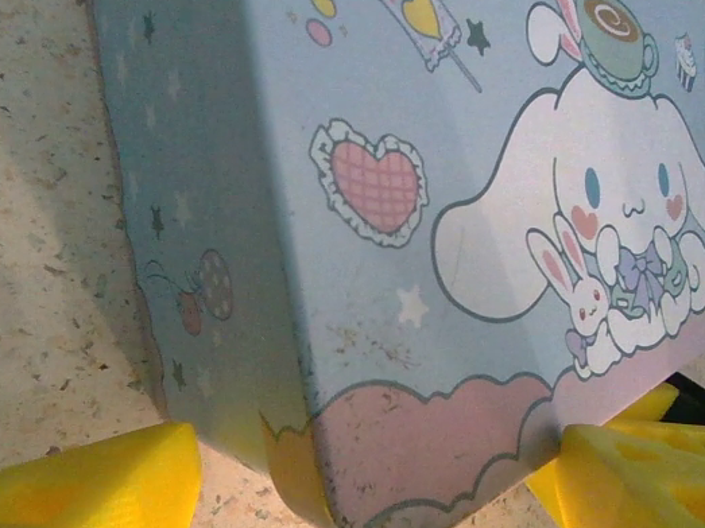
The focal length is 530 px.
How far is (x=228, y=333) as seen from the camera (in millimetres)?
80

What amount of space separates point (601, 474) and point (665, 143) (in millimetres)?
86

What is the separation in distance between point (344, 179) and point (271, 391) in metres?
0.030

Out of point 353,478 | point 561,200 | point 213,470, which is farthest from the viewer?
point 213,470

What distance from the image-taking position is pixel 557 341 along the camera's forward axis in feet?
0.303

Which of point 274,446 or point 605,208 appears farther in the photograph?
point 605,208

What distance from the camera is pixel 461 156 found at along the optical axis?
8.1cm

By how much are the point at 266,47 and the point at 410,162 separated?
25 millimetres

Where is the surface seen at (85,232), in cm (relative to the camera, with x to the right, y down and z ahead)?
(-5.8, -0.7, 11.6)

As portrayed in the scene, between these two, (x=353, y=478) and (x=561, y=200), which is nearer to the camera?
(x=353, y=478)

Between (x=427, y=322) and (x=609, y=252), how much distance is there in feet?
0.175

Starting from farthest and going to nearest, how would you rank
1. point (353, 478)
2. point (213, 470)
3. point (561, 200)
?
1. point (213, 470)
2. point (561, 200)
3. point (353, 478)

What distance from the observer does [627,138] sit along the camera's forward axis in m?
0.112

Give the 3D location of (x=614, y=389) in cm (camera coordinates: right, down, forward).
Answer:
(5.3, 2.5, 10.3)

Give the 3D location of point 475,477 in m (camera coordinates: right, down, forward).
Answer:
(0.018, 0.032, 0.077)

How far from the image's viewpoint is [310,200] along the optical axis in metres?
0.065

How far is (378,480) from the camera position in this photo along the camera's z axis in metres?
0.067

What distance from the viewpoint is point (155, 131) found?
0.094m

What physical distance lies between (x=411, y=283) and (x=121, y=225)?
0.257ft

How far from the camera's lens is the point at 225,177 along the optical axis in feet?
0.240

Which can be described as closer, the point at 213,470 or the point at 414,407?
the point at 414,407

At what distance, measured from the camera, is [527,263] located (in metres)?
0.088
